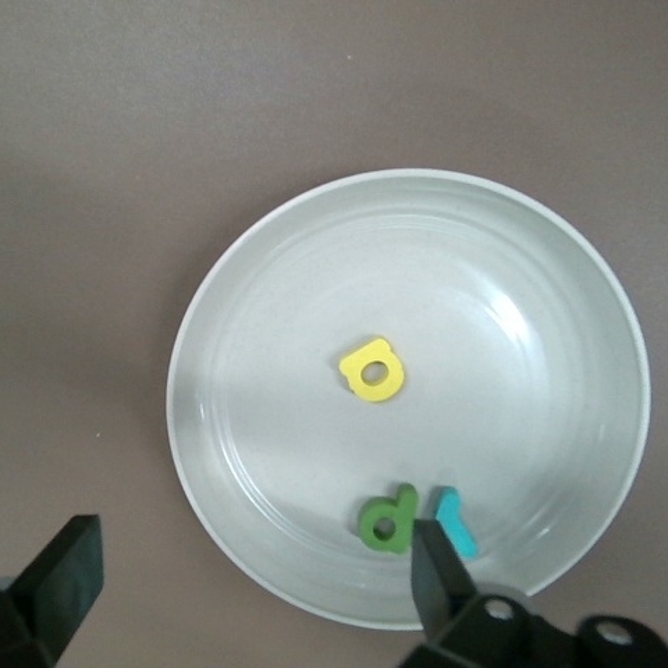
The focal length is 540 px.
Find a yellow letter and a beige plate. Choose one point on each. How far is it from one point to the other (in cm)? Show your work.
Yellow letter: at (375, 369), depth ≈ 24.0 cm
Beige plate: at (265, 320), depth ≈ 23.6 cm
Difference across the image ≈ 5.3 cm
Depth difference = 24.0 − 23.6 = 0.4 cm
Total distance = √(difference across the image² + depth difference²) = √(5.3² + 0.4²) = 5.3 cm
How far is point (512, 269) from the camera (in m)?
0.224
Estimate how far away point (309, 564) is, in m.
0.250
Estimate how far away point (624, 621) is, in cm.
9.8
